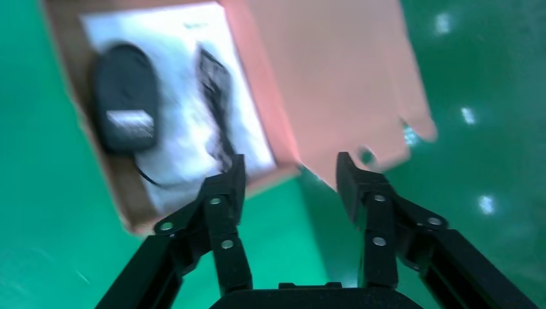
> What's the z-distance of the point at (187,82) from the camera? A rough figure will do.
The depth is 33 cm.
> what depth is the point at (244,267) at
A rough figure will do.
Roughly 8 cm.
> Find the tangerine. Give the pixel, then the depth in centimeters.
I can't find the tangerine in this picture.
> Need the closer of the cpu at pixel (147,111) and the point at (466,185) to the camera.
I don't see the cpu anywhere in the frame.
